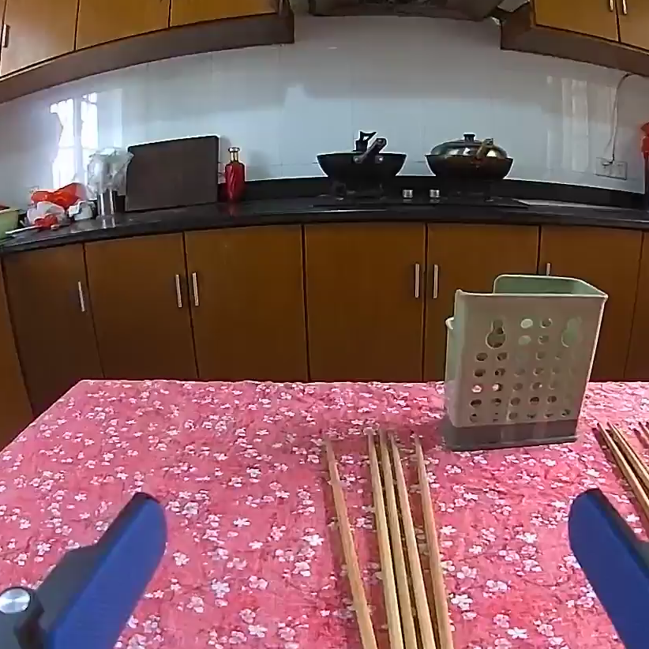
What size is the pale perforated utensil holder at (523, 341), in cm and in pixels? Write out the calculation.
Physical size ≈ 15.4 cm
Edge pixels: (521, 445), (528, 276)
Size in pixels = √((528 − 521)² + (445 − 276)²) = 169 px
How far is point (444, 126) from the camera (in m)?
1.848
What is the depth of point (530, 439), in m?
0.426
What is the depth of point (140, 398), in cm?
50.7
